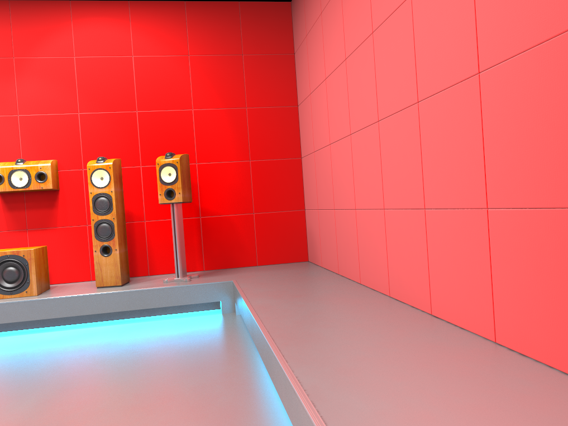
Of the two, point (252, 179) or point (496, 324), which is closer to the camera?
point (496, 324)

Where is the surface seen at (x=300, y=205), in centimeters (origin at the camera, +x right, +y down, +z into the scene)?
(16, -7, 477)

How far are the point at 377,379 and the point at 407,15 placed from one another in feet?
5.55

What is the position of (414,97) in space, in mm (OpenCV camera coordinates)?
(618, -544, 2344)

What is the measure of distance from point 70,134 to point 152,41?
3.69ft

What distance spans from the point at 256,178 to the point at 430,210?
103 inches

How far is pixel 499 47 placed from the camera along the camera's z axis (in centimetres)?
170

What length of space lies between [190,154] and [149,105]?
1.85 ft

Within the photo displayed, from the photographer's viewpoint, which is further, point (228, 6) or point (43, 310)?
point (228, 6)

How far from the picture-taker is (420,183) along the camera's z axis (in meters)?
2.35

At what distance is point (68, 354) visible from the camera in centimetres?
300

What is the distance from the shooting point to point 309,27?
4153 mm

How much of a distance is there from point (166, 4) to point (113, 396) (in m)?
3.58

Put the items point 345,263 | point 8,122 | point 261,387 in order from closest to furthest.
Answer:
point 261,387 < point 345,263 < point 8,122

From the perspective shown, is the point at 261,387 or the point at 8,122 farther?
the point at 8,122

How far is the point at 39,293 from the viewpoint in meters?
3.83

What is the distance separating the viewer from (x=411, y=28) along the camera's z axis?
2328mm

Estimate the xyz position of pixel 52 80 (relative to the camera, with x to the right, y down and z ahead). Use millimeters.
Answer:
(-2039, -1170, 4355)

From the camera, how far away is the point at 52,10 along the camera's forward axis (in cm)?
436

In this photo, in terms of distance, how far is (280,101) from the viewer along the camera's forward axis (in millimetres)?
4729

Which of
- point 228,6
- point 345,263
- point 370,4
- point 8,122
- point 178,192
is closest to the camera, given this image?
point 370,4

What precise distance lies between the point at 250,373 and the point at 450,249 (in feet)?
3.71

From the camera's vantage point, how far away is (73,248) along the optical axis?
4.39 m
